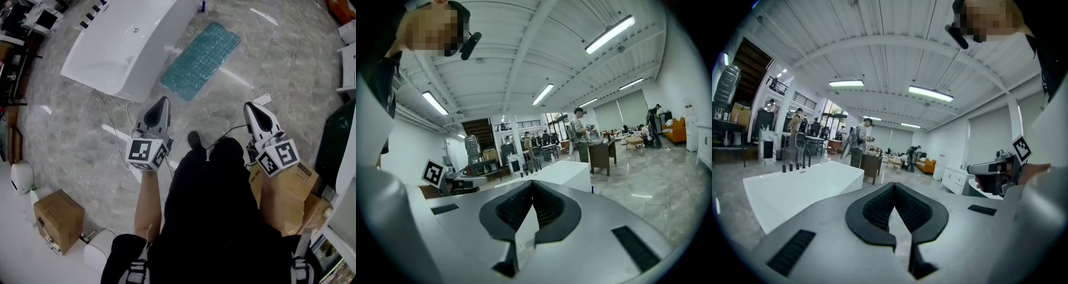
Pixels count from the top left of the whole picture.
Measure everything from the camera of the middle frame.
Input: Please compute the straight-line distance between the spot at pixel [590, 84] and the person at [581, 138]. Tell me briefly.
Output: About 2.75 m, straight-line.
Input: The person at [581, 138] and the white table at [564, 172]: which is further from the camera? Tell me briefly.
Output: I'd go with the person.
Input: What's the camera's distance to the dark desk at [604, 150]? Tell me briefly.
Output: 1.49 m, roughly.
Input: Depth to the spot at pixel [600, 153], please. Tell me briefly.
Output: I'd say 1.59 m.
Input: Compute the depth of the spot at pixel [590, 93] in camera coordinates. Tell me briefly.
Output: The camera is 3.40 m from the spot at pixel [590, 93].
Input: From the camera, how far is the spot at pixel [573, 123]? Tell me briefly.
Output: The depth is 1.81 m.
Input: Give the depth of the spot at pixel [486, 101] relative to the camera. Tell me briefly.
Output: Close to 2.56 m.
Input: Which is closer: the spot at pixel [590, 84], the spot at pixel [541, 179]? Tell me briefly.
Output: Going with the spot at pixel [541, 179].
